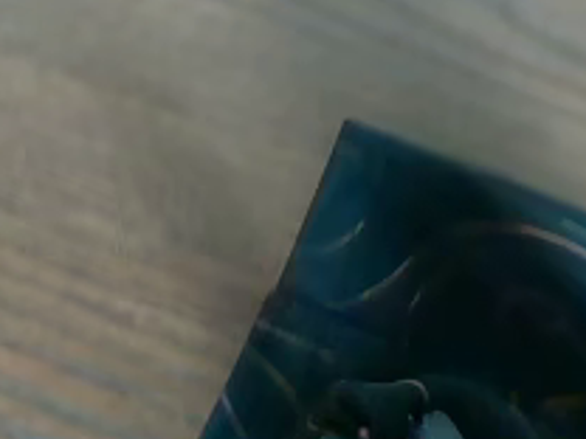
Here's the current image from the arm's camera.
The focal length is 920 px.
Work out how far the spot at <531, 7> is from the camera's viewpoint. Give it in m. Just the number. 0.370
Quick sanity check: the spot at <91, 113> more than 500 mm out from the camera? No
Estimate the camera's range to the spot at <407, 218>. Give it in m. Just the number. 0.317
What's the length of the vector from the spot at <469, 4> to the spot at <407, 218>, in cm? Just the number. 10.7
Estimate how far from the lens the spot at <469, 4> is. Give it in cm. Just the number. 36.8
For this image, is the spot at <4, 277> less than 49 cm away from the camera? Yes
